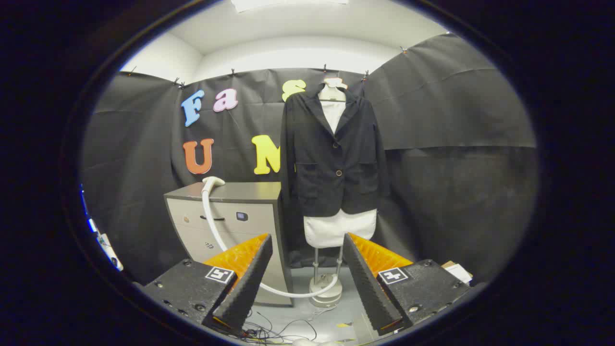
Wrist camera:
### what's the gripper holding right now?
nothing, it's open and empty

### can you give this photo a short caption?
an open robot gripper faces a dark jacket hanging beside a cabinet, with colorful letters on a black backdrop.

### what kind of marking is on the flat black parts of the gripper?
black and white square tags

### Need the camera-distance difference: the spot at (x=339, y=228) minus the grey cabinet at (x=229, y=212). In centimeters, please. Answer in a sentence.
Relative to the camera, the spot at (x=339, y=228) is deeper than the grey cabinet at (x=229, y=212) by 11.4 centimeters.

